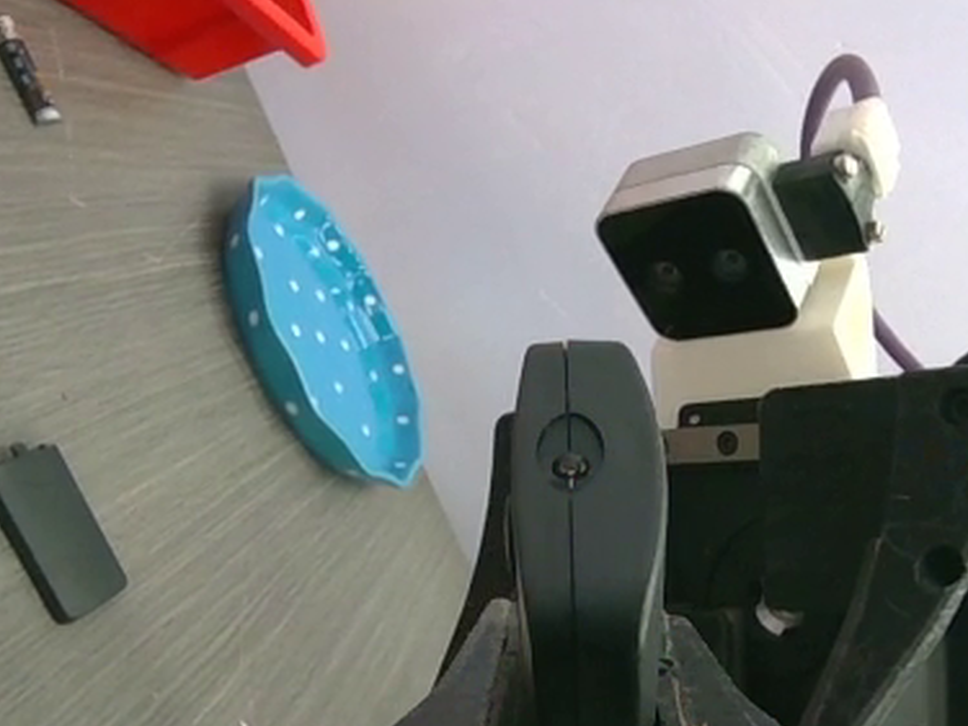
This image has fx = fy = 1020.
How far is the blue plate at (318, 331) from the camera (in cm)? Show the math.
Physical span ≈ 18.1 cm
Opposite edges: (253, 183), (379, 478)
Span in pixels = sqrt((379 - 253)^2 + (478 - 183)^2) = 321 px
Depth = focal length * physical span / span in pixels = 1020 * 18.1 / 321 = 57.5 cm
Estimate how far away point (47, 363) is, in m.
0.372
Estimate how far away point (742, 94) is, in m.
0.703
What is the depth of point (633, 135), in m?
0.712
